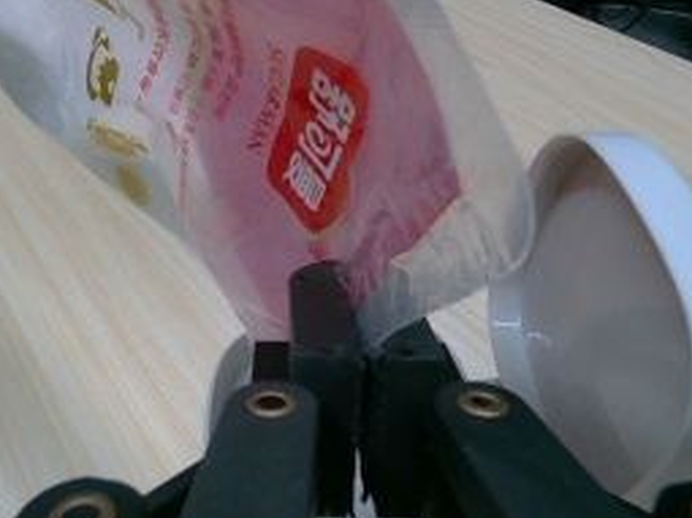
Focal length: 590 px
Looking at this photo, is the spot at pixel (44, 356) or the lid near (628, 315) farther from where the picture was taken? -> The spot at pixel (44, 356)
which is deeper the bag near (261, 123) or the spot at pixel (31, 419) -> The spot at pixel (31, 419)
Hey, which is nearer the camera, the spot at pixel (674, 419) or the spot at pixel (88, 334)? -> The spot at pixel (674, 419)
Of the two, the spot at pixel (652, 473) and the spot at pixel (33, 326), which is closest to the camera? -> The spot at pixel (652, 473)
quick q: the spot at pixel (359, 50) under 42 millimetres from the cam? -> No
